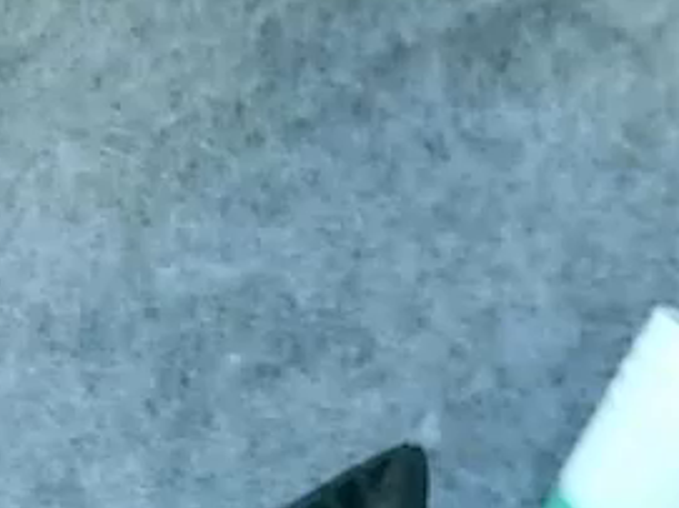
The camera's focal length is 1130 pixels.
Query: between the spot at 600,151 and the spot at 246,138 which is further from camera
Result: the spot at 246,138
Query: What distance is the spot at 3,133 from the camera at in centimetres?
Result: 19.2 cm
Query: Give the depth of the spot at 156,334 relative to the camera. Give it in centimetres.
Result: 17.1 cm
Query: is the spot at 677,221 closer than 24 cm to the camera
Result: yep
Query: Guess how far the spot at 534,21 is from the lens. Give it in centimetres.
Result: 14.1 cm
